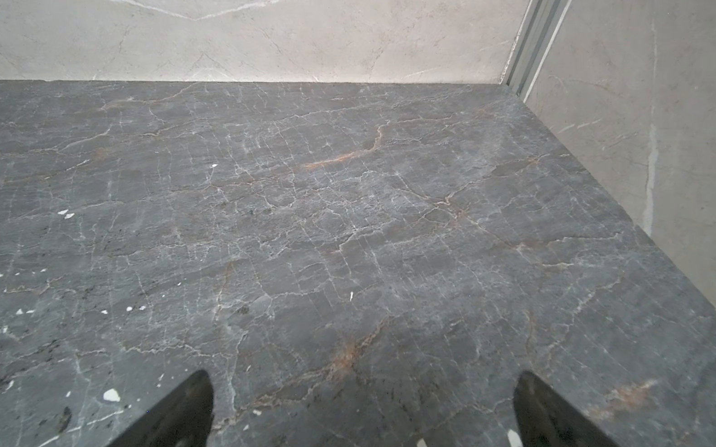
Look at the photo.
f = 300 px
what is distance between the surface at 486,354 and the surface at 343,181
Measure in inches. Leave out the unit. 6.7
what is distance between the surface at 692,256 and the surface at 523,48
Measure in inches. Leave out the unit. 12.5
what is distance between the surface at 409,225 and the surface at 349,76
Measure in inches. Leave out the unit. 11.0
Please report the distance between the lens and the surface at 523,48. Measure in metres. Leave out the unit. 0.428
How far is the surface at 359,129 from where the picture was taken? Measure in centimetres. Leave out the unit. 33.6
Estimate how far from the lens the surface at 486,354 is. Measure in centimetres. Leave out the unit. 18.6
